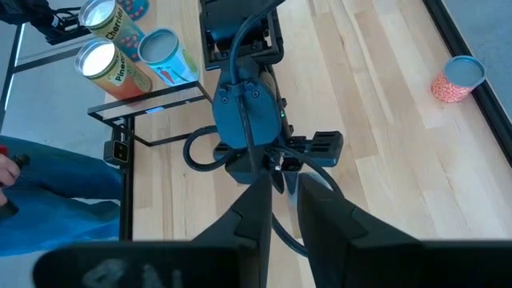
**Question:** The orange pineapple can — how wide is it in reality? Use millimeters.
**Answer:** 61 millimetres

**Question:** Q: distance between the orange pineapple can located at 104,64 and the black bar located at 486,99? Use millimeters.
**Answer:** 647 millimetres

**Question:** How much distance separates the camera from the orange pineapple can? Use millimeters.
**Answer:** 373 millimetres

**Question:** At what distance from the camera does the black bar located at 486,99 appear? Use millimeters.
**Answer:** 464 millimetres

